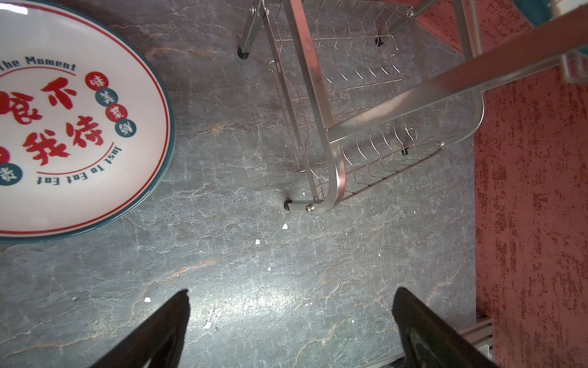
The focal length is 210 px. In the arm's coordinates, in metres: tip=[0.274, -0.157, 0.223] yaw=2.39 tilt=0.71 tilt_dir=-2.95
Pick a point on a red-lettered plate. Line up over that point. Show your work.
Red-lettered plate: pixel (63, 127)
Spot straight below the gripper: (222, 235)
Error right in the picture ≈ -0.153 m
Error up in the picture ≈ 0.111 m
Picture right, in the arm's axes = (cos(yaw), sin(yaw)) = (cos(2.39), sin(2.39)) = (-0.731, 0.683)
Picture up, in the arm's axes = (-sin(yaw), cos(yaw)) = (-0.683, -0.731)
Move = error right × picture right + error up × picture up = -0.153 × (-0.731, 0.683) + 0.111 × (-0.683, -0.731) = (0.036, -0.186) m
New position = tip + move = (0.274, -0.157) + (0.036, -0.186) = (0.310, -0.343) m
Distance to move = √(0.036² + (-0.186)²) = 0.189 m
Already lined up (within 0.02 m)? 0.189 ≥ 0.02, so no
